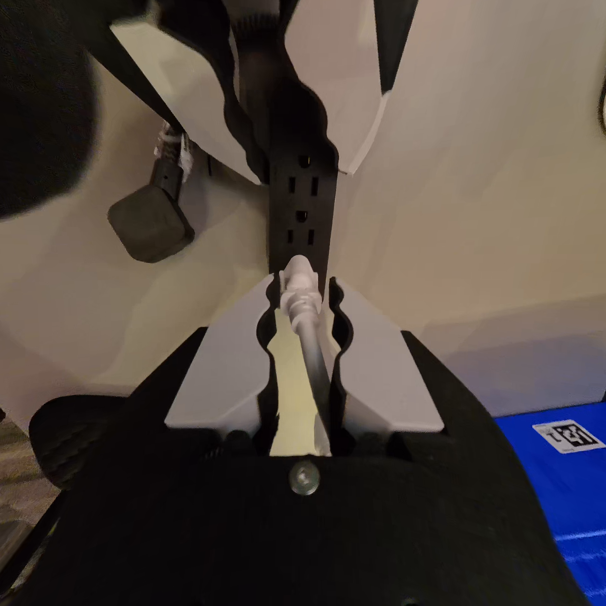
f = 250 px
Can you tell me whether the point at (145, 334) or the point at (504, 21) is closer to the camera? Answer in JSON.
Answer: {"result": "point at (504, 21)"}
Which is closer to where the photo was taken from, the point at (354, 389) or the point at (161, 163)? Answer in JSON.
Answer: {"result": "point at (354, 389)"}
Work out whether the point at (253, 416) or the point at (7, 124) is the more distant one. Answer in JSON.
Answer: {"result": "point at (7, 124)"}
